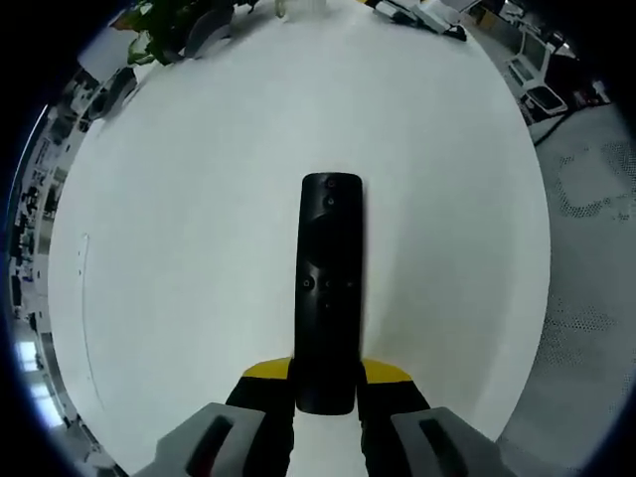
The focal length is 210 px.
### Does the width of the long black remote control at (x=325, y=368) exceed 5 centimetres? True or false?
false

